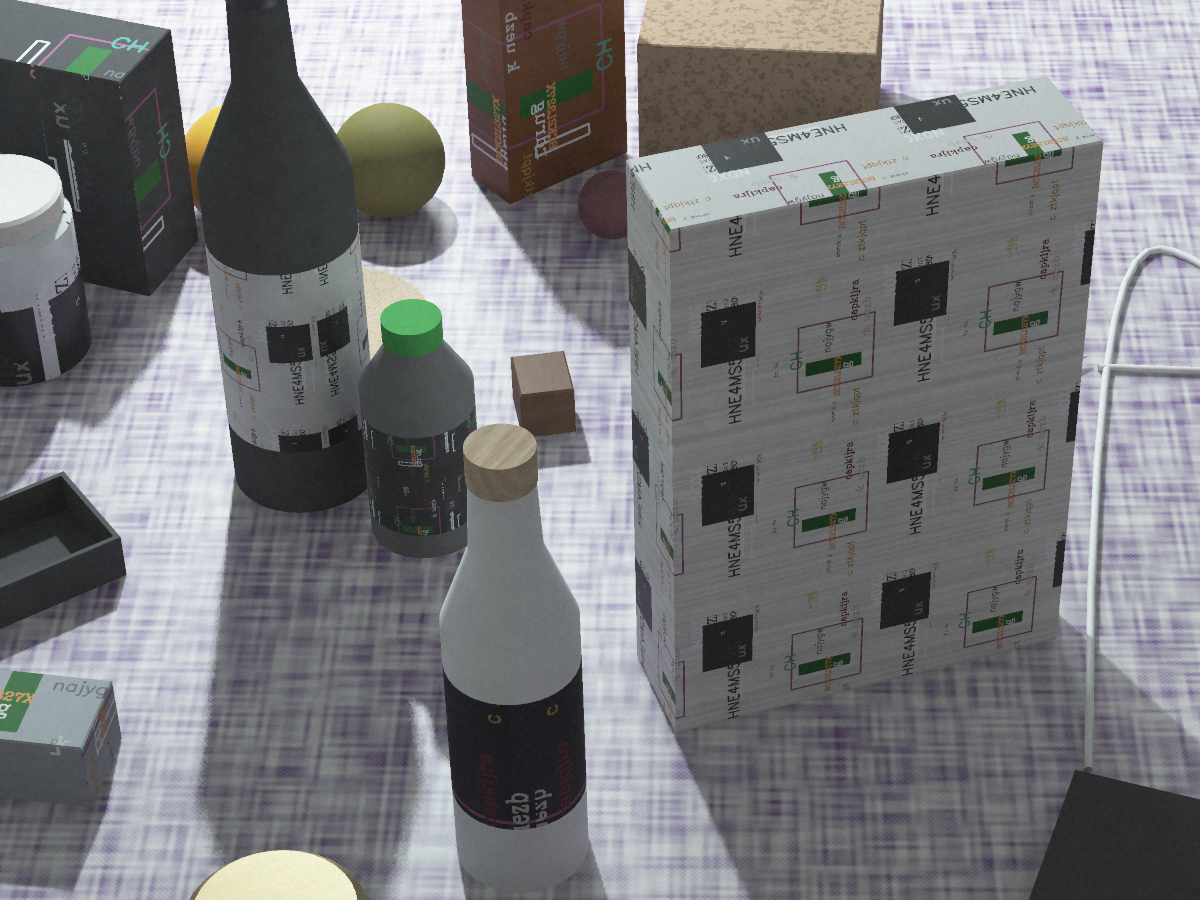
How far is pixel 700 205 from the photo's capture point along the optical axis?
125.7 centimetres

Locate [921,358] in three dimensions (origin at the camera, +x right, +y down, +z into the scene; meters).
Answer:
(0.142, -0.040, 1.329)

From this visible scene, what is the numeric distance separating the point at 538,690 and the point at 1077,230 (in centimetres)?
30.8

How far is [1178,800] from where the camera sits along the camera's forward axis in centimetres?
134.4

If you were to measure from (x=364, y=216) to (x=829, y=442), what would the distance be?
0.507m

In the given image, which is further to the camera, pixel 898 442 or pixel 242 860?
pixel 898 442

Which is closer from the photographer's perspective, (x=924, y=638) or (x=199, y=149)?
(x=924, y=638)

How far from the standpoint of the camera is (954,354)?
133.4 centimetres

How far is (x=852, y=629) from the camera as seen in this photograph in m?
1.418

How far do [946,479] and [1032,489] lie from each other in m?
0.048

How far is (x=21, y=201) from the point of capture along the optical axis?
5.226 feet

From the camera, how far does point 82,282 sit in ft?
5.393

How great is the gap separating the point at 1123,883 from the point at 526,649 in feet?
0.924

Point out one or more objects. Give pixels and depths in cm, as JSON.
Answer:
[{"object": "bottle", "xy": [416, 433], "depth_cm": 147.6}, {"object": "block", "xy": [543, 393], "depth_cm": 158.4}]

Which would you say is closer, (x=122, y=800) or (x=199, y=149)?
(x=122, y=800)

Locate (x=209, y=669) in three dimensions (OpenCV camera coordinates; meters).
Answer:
(-0.190, 0.107, 1.466)

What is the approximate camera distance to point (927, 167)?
127.5 centimetres

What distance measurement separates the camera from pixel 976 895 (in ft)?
4.390
